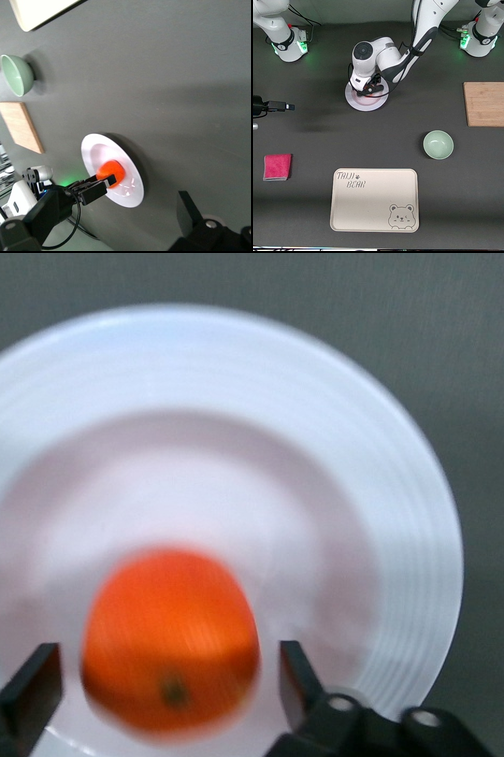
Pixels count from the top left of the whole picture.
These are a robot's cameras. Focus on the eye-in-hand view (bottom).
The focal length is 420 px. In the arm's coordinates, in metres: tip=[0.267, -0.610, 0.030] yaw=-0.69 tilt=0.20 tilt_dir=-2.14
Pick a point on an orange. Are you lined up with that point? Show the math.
Orange: at (170, 641)
Going straight down, the gripper lands at: (171, 673)
Gap right in the image ≈ 0.001 m
Gap up in the image ≈ 0.028 m
Image right, in the arm's axes = (cos(yaw), sin(yaw)) = (cos(-0.69), sin(-0.69)) = (0.771, -0.637)
Image up, in the arm's axes = (-sin(yaw), cos(yaw)) = (0.637, 0.771)
Move = gap right × image right + gap up × image up = 0.001 × (0.771, -0.637) + 0.028 × (0.637, 0.771) = (0.019, 0.021) m
New position = tip + move = (0.267, -0.610) + (0.019, 0.021) = (0.286, -0.589) m
Length of the move = √(0.019² + 0.021²) = 0.028 m
Lined up (within 0.02 m)? 0.028 ≥ 0.02, so no
